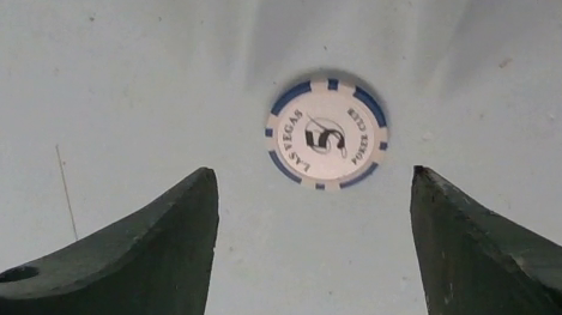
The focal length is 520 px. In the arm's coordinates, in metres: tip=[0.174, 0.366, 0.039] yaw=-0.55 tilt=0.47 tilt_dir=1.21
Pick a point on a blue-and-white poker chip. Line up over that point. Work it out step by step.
Blue-and-white poker chip: pixel (327, 129)
Spot straight below the gripper: (321, 143)
Offset right in the image ≈ 0.003 m
Offset up in the image ≈ 0.005 m
Image right, in the arm's axes = (cos(yaw), sin(yaw)) = (cos(-0.55), sin(-0.55)) = (0.853, -0.523)
Image up, in the arm's axes = (-sin(yaw), cos(yaw)) = (0.523, 0.853)
Move = offset right · image right + offset up · image up = 0.003 · (0.853, -0.523) + 0.005 · (0.523, 0.853) = (0.005, 0.003) m
Target = tip + move = (0.174, 0.366) + (0.005, 0.003) = (0.179, 0.369) m
Distance to move = √(0.005² + 0.003²) = 0.006 m
Already lined up (within 0.02 m)? 0.006 < 0.02, so yes
